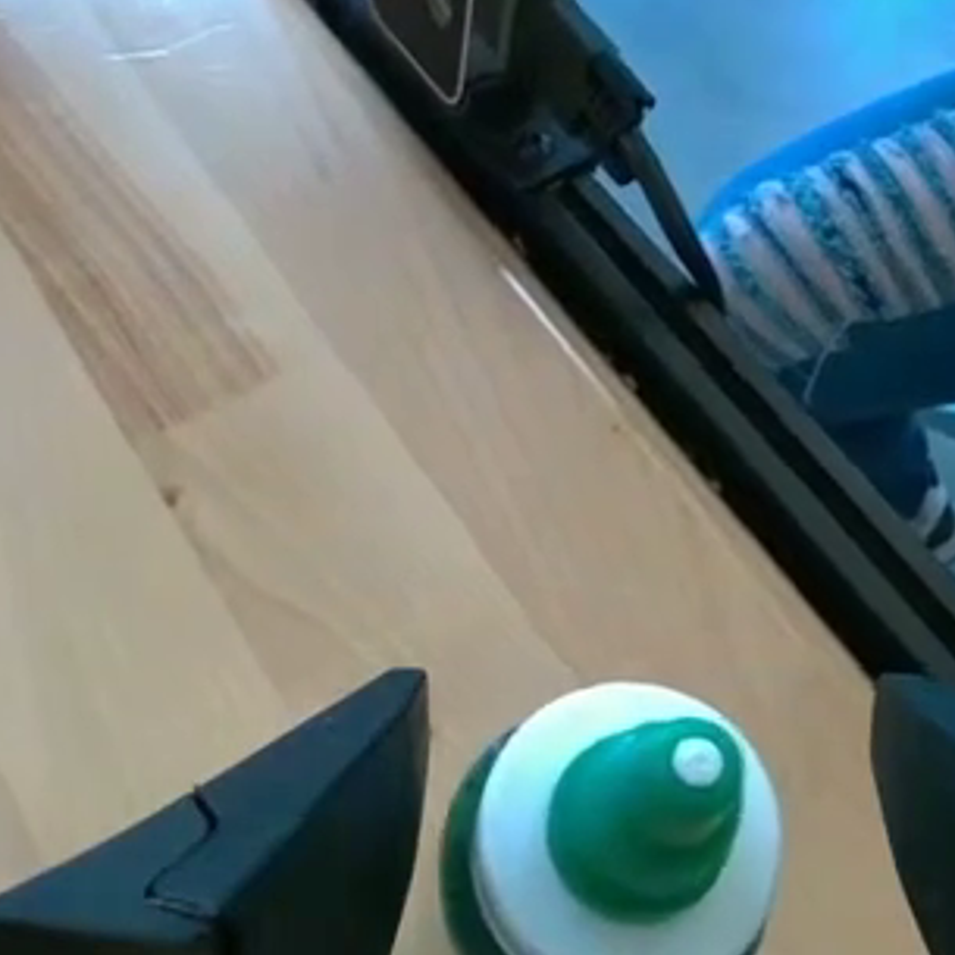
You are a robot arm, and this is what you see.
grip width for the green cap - 0.6 inches
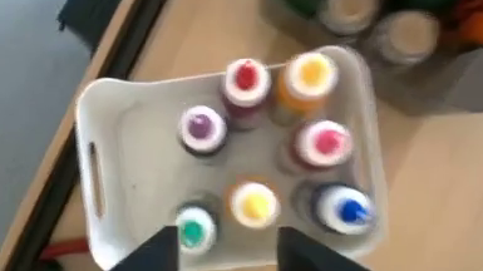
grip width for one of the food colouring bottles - 1.3 inches
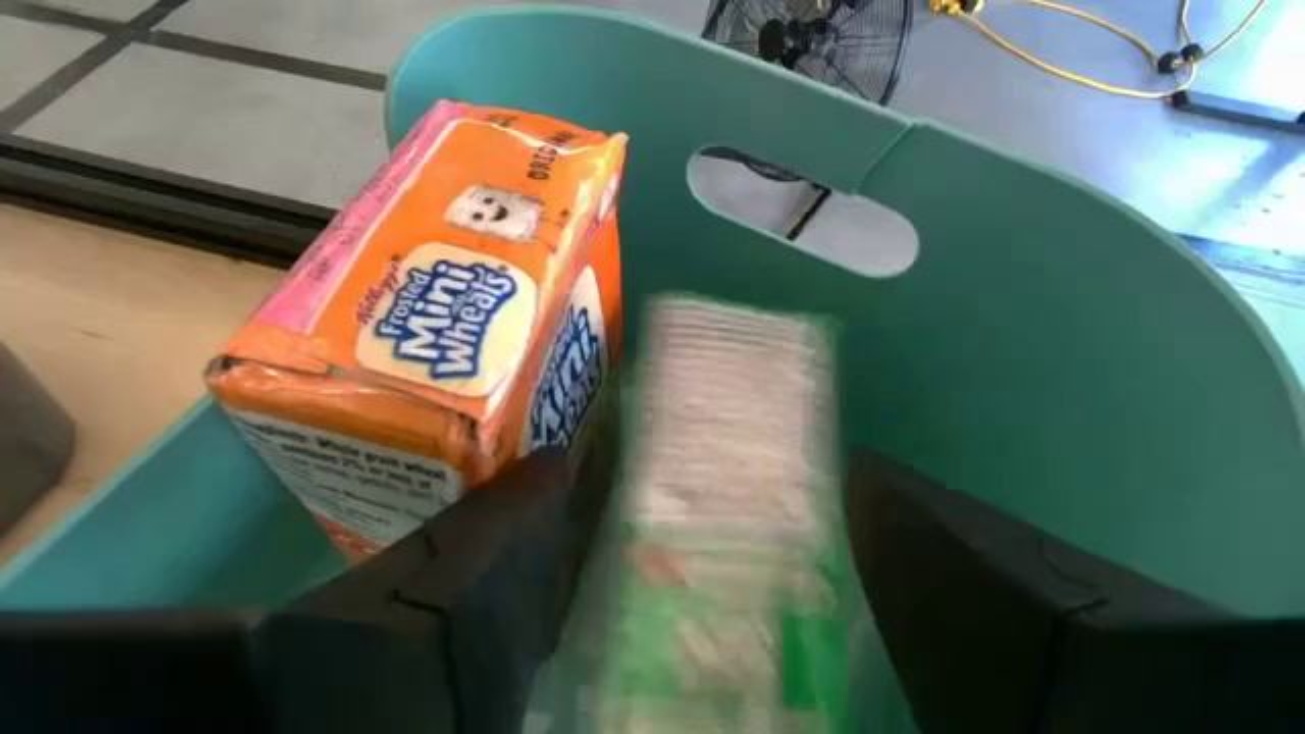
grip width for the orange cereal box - 2.1 inches
